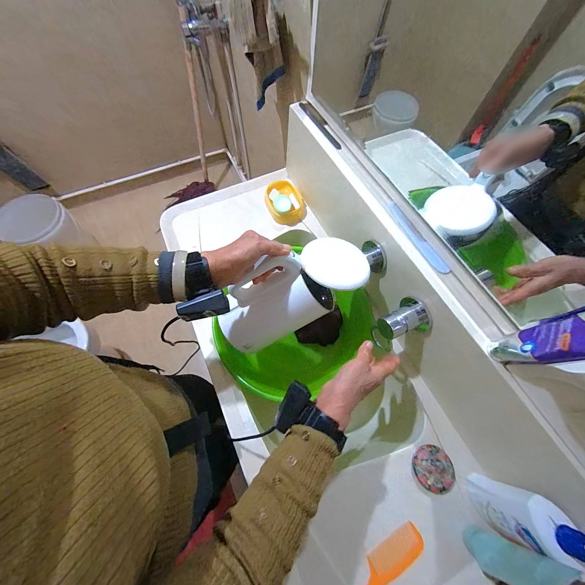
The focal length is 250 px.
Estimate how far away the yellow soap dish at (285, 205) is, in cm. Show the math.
Endpoints: (273, 182), (296, 225)
True size ≈ 13.7 cm
Size in the image = √((296 − 273)² + (225 − 182)²) = 49 px
Depth = focal length × true size / size in the image = 250 × 13.7 / 49 = 69.9 cm
